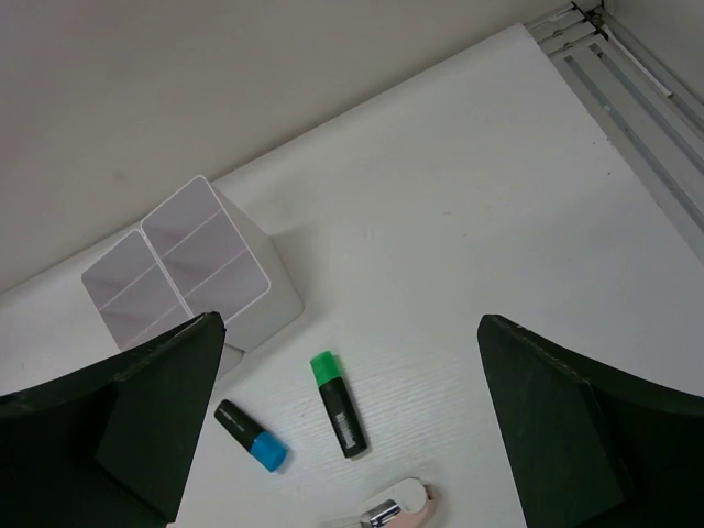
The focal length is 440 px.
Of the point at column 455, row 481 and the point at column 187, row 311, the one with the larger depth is the point at column 187, row 311.
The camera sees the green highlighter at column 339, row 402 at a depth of 419 millimetres.
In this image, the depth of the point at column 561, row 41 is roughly 538 millimetres.
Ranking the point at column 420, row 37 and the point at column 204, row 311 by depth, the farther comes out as the point at column 420, row 37.
